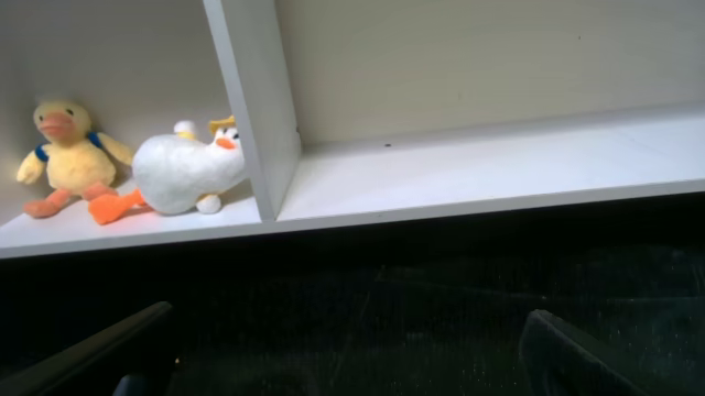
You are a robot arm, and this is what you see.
From the camera's view, is it false that the white duck plush at (187, 171) is to the left of the gripper?
Answer: No.
When listing objects in order starting from the image's left edge, does the yellow duck plush at (74, 158) come after or before the gripper?
Answer: Before.
Swiping on a touchscreen showing this image from the white duck plush at (187, 171) straight over to the yellow duck plush at (74, 158), would the swipe go left or right?
Answer: Left.
